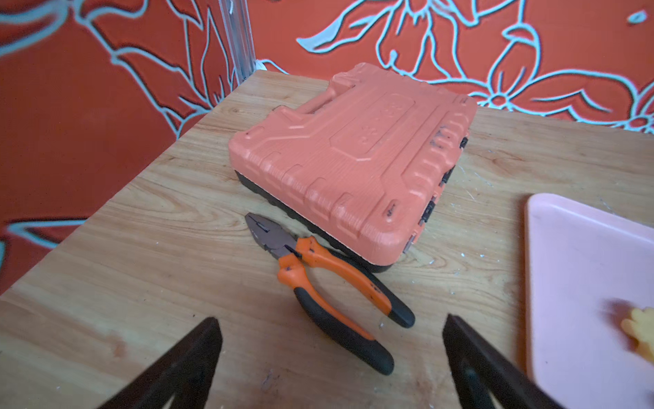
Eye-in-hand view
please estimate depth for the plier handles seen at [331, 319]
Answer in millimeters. Estimated at 164 mm.
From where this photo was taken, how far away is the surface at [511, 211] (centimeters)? About 25.6 cm from the camera.
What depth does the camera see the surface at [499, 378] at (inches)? 2.4 in, roughly.
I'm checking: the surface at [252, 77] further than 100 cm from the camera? no
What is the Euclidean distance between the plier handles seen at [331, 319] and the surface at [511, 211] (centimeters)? Close to 23.3 cm.
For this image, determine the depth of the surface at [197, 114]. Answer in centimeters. The depth is 39.4 cm.
